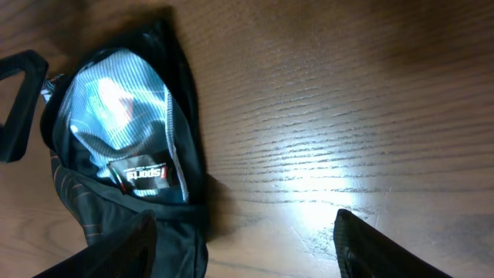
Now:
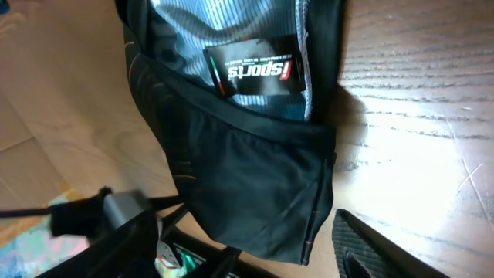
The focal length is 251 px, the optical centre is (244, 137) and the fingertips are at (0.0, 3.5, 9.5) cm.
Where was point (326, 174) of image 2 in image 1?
[199, 239]
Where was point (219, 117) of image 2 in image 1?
[125, 206]
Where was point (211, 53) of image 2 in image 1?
[112, 165]
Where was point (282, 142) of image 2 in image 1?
[169, 219]
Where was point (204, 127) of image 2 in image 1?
[115, 213]
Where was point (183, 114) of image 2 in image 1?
[98, 205]
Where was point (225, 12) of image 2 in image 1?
[121, 138]
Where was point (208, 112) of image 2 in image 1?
[117, 202]
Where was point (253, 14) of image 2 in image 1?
[141, 138]
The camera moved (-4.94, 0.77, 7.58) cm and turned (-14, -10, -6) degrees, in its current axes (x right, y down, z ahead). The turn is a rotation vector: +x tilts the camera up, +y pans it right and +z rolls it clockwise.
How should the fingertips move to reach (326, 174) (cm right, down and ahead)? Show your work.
Match in image 1: (199, 239)
Lens distortion: small
With the camera's turn undone = (199, 239) rotated by (14, 10, 6) degrees = (238, 169)
Parallax in x = 238 - 326 = -88 px
Pixels from centre = 238 - 244 = -6 px
Depth = (focal length · move right - pixels from centre · move ahead) / parallax = (251 · (-4.94) - (-6) · 7.58) / (-88) = (-1239.94 - (-45.48)) / (-88) = -1194.46 / (-88) = 13.6 cm
Right of the camera = (x - centre x) · depth / focal length = (326 - 244) · 13.6 / 251 = 4.4 cm
Down from the camera = (y - centre y) · depth / focal length = (174 - 137) · 13.6 / 251 = 2.0 cm
From the fingertips = (right, down, depth) - fingertips = (4.4, 2.0, 13.6) - (0.0, 3.5, 9.5) = (4.4, -1.5, 4.1) cm
Between the fingers? no
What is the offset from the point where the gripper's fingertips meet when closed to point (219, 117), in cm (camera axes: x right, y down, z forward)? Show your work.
Match in image 1: (125, 206)
Lens distortion: small
With the camera's turn undone = (125, 206) rotated by (14, 10, 6) degrees = (175, 131)
Parallax in x = 175 - 219 = -44 px
Pixels from centre = 175 - 244 = -69 px
Depth = (focal length · move right - pixels from centre · move ahead) / parallax = (251 · (-4.94) - (-69) · 7.58) / (-44) = (-1239.94 - (-523.02)) / (-44) = -716.92 / (-44) = 16.3 cm
Right of the camera = (x - centre x) · depth / focal length = (219 - 244) · 16.3 / 251 = -1.6 cm
Down from the camera = (y - centre y) · depth / focal length = (117 - 137) · 16.3 / 251 = -1.3 cm
From the fingertips = (right, down, depth) - fingertips = (-1.6, -1.3, 16.3) - (0.0, 3.5, 9.5) = (-1.6, -4.8, 6.8) cm
Between the fingers? no
